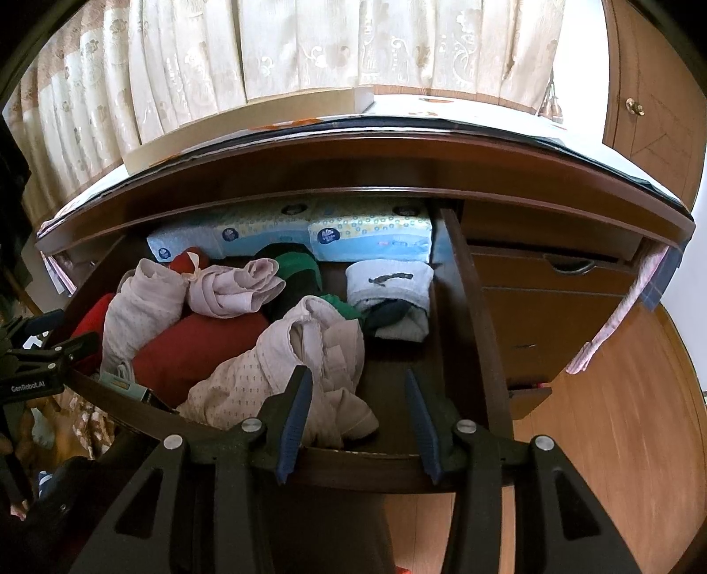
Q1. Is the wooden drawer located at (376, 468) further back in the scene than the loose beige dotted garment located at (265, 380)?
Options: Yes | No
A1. No

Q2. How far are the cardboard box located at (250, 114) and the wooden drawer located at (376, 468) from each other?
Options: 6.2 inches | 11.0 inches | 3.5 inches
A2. 11.0 inches

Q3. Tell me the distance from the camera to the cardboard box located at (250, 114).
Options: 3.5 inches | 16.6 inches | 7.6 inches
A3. 7.6 inches

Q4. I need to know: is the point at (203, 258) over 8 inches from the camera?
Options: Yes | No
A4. Yes

